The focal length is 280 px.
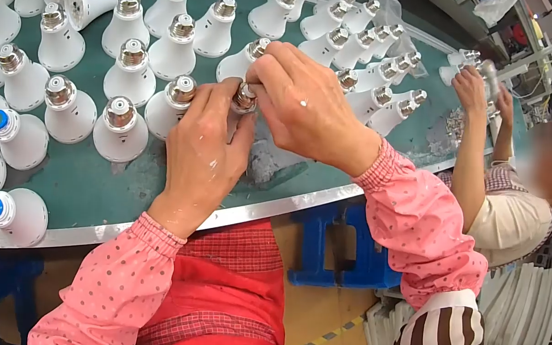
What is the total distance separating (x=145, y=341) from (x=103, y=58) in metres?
0.39

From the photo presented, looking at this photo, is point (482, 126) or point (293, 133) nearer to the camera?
point (293, 133)

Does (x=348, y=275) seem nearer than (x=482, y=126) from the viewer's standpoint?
No

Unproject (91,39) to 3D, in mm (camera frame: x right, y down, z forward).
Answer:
(-235, -172, 276)

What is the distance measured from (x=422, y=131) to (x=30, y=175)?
732 millimetres

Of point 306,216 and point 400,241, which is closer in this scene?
point 400,241

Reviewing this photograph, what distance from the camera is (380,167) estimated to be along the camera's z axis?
25.8 cm

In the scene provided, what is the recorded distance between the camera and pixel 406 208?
0.26 metres

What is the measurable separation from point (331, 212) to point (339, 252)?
416 millimetres

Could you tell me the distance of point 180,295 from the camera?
1.221ft

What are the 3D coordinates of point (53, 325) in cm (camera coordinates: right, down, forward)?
(-23.5, 18.0, 20.3)

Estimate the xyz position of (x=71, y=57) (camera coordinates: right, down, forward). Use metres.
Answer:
(-0.244, -0.139, 0.253)

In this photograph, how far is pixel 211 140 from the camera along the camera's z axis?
0.24 metres

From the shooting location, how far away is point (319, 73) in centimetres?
23.5

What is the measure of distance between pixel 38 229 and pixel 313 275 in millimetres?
1036

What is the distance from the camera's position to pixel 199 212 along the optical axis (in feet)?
0.82

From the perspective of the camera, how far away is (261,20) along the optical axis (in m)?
0.40

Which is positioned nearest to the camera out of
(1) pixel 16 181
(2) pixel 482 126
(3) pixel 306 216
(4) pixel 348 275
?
(1) pixel 16 181

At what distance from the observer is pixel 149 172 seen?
0.30 m

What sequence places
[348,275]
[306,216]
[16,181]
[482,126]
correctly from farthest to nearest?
[306,216] > [348,275] > [482,126] > [16,181]

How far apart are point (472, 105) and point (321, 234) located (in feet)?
2.51

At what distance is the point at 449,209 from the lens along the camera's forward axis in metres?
0.28

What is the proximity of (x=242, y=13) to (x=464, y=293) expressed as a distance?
510 millimetres
